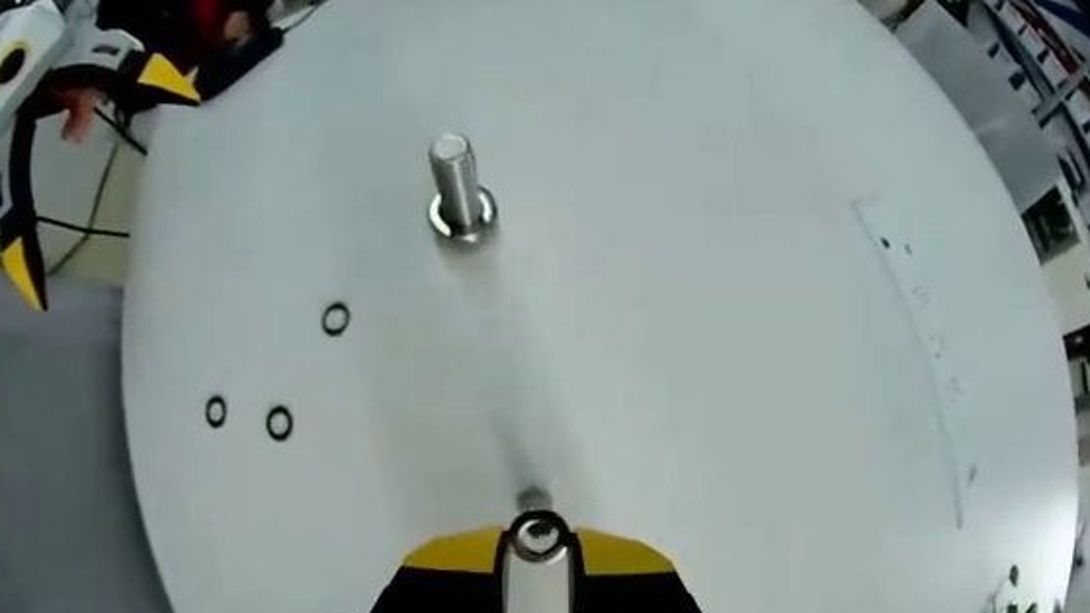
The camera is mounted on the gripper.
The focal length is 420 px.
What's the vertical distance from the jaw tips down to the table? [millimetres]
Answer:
About 61 mm.
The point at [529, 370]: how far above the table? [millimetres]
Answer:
About 0 mm.
